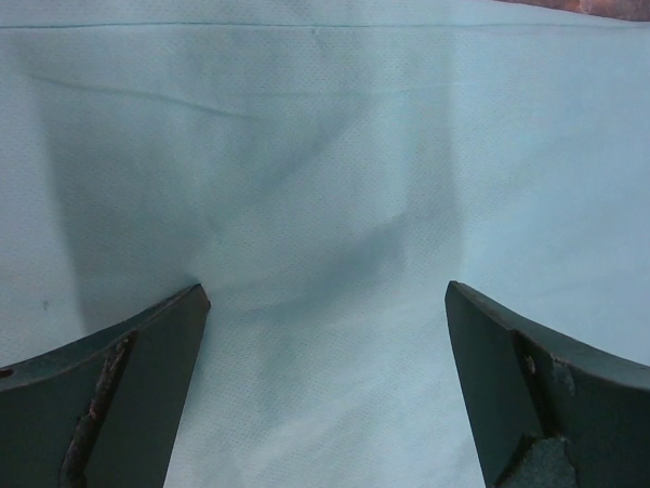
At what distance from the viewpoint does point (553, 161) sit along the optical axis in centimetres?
19.7

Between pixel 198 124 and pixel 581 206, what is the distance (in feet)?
0.598

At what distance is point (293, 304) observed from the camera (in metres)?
0.164

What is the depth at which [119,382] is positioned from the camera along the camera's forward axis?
0.090 meters

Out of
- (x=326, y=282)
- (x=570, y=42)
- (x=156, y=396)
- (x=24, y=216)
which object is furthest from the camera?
(x=570, y=42)

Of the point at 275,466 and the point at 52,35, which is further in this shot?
the point at 275,466

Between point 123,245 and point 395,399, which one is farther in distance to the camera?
point 395,399

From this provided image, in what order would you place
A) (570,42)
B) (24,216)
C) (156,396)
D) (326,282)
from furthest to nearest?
(570,42)
(326,282)
(24,216)
(156,396)

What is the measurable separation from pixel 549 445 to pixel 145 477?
91 millimetres

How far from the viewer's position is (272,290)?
16.1 centimetres

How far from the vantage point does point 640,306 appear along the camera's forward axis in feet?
0.761

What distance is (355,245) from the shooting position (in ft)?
0.556

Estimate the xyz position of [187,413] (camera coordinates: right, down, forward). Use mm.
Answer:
(-51, 63, 157)

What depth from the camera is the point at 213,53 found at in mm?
142

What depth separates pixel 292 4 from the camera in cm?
14.8

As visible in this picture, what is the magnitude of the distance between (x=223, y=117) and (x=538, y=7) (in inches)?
5.76

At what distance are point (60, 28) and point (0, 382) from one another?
11.0 cm

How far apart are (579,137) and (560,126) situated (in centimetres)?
1.3

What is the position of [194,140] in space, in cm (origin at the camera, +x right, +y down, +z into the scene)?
(-4.5, -3.5, 14.4)

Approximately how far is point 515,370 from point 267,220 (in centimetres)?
9.7

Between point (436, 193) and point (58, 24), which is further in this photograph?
point (436, 193)

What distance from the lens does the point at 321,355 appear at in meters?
0.171

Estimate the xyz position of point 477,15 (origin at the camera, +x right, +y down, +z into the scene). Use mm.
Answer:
(63, -95, 173)
